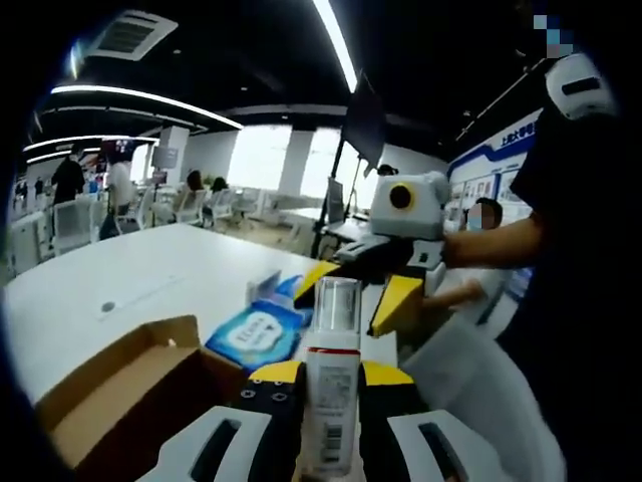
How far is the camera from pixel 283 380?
84 mm

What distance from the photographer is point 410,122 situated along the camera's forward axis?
9.727ft

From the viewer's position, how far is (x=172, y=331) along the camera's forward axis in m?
0.218

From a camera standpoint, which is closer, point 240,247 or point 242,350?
point 242,350

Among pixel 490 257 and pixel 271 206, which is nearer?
pixel 490 257

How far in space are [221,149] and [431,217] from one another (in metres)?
5.940

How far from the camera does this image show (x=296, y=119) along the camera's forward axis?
3.980 metres

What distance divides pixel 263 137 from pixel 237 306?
5.174 meters

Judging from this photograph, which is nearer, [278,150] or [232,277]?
[232,277]

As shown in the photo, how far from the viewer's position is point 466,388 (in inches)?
8.75

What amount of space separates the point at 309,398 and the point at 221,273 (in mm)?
578

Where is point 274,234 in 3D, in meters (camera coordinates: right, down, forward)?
(-1.136, -0.578, 4.027)

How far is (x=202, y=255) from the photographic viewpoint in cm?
65.2

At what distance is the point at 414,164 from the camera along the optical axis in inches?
148.40

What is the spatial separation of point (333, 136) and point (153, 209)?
3817 mm

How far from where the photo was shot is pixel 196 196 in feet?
7.268

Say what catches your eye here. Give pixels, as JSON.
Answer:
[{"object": "white table", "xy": [121, 275]}]

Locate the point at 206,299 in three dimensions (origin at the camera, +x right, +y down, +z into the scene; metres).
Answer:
(-0.296, 0.084, 0.431)
